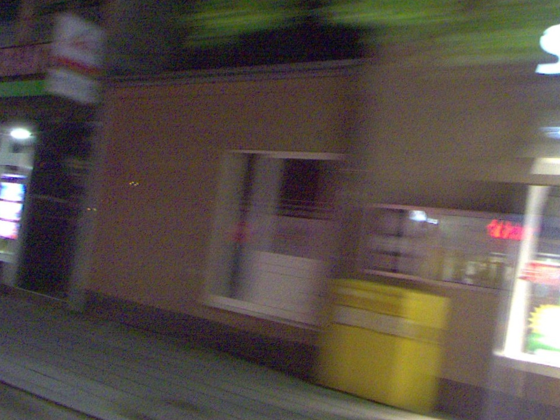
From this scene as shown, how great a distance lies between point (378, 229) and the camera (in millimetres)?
6977

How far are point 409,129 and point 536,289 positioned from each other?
4.55 metres

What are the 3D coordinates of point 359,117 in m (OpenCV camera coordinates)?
(0.99, -1.11, 7.47)

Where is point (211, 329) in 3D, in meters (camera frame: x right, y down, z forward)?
(-0.97, 1.65, 8.37)

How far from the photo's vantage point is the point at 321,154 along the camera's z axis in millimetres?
7831

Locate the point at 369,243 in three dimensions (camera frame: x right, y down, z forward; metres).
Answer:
(1.07, 0.39, 7.03)

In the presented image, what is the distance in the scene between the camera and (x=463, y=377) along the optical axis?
241 inches

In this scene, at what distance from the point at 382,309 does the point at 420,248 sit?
31.0 inches

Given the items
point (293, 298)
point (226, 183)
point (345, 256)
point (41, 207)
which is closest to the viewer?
point (345, 256)

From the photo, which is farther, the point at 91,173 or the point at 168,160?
the point at 91,173

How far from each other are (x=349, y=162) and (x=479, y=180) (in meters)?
1.70

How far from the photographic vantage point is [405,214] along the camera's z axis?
6724 millimetres

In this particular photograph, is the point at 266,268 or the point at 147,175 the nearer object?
the point at 266,268

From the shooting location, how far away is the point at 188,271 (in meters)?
8.76

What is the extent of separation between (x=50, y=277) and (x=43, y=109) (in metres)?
3.22

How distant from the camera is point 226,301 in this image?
8429mm

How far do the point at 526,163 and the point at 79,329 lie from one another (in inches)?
242

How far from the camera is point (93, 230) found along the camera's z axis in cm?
1016

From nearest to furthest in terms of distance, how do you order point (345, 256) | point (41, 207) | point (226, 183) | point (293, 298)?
point (345, 256)
point (293, 298)
point (226, 183)
point (41, 207)

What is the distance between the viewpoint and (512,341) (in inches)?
103

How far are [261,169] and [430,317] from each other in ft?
14.2

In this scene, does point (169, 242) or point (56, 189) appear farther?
point (56, 189)

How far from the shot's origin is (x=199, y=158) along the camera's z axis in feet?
29.4
